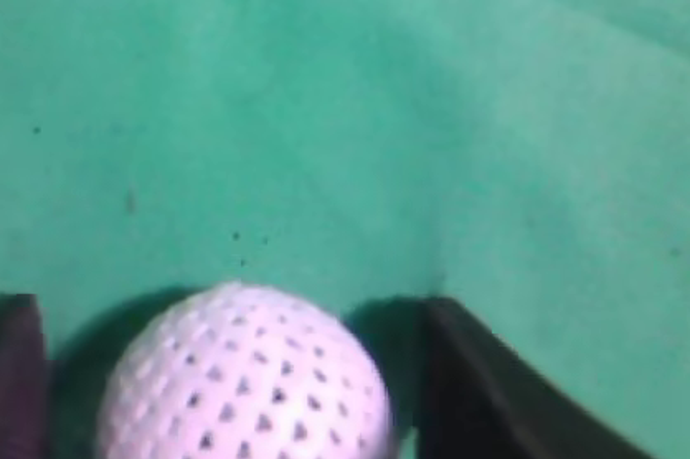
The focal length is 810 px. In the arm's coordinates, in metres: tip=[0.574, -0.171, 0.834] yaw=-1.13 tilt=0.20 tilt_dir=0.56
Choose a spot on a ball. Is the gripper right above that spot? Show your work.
Ball: pixel (246, 423)
Where the gripper would land: (223, 288)
Offset right in the picture: about 0.003 m
Offset up in the picture: about -0.006 m
Picture right, in the arm's axes = (cos(yaw), sin(yaw)) = (cos(-1.13), sin(-1.13)) = (0.427, -0.904)
Picture up, in the arm's axes = (-sin(yaw), cos(yaw)) = (0.904, 0.427)
Move = offset right * picture right + offset up * picture up = 0.003 * (0.427, -0.904) + (-0.006) * (0.904, 0.427) = (-0.004, -0.005) m
New position = tip + move = (0.574, -0.171) + (-0.004, -0.005) = (0.570, -0.176) m
Length of the move = sqrt((-0.004)^2 + (-0.005)^2) = 0.006 m
Lined up (within 0.02 m)? 0.006 < 0.02, so yes
